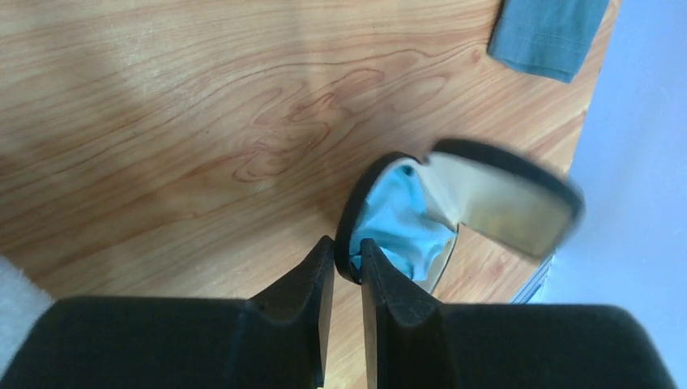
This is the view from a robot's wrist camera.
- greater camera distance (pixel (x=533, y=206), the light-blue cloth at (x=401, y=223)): light-blue cloth at (x=401, y=223)
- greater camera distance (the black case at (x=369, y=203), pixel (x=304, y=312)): black case at (x=369, y=203)
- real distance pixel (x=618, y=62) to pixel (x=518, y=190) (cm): 40.1
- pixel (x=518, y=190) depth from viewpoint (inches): 5.6
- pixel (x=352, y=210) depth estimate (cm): 14.5
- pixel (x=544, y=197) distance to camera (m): 0.136
